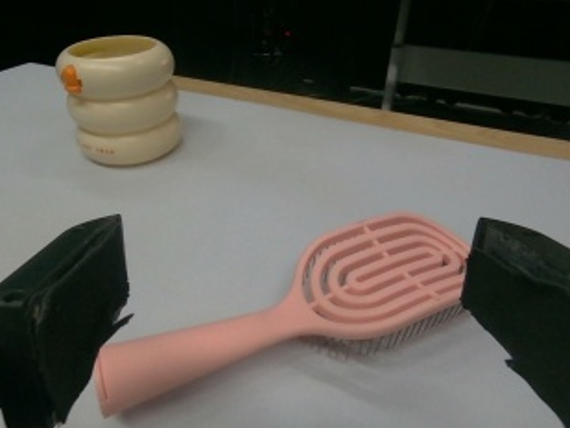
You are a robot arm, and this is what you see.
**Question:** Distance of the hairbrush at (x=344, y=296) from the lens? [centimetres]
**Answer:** 20.9

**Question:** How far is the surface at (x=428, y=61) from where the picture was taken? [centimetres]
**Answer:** 160.2

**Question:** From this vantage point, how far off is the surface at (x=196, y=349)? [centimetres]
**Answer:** 18.0

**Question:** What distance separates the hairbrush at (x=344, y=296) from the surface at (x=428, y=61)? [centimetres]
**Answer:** 161.7

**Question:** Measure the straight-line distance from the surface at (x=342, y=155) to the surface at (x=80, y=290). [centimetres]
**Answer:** 34.2

